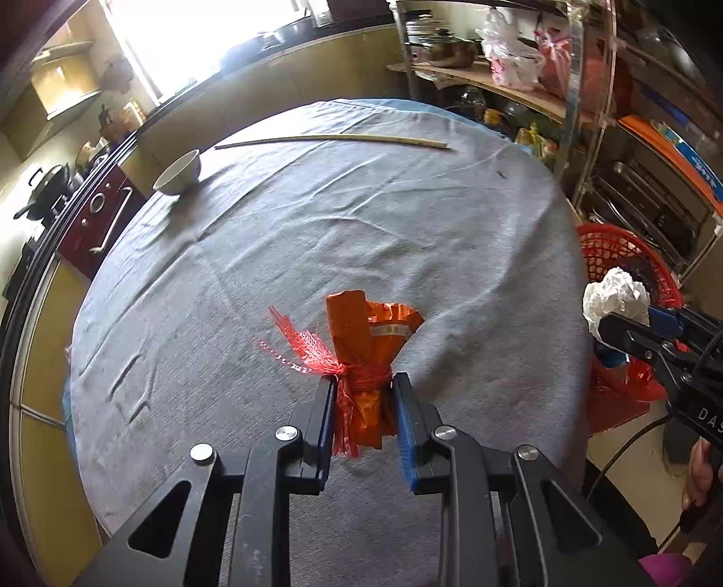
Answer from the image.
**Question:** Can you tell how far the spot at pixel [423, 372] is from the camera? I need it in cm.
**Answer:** Roughly 18.4 cm.

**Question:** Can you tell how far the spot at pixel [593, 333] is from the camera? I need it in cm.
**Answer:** Roughly 12.7 cm.

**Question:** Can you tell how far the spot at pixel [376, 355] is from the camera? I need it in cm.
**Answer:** Roughly 12.0 cm.

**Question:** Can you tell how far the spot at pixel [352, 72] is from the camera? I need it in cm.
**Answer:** Roughly 106.6 cm.

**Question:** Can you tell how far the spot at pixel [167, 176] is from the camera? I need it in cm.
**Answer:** Roughly 42.4 cm.

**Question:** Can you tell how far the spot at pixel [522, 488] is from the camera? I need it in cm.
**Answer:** Roughly 5.1 cm.

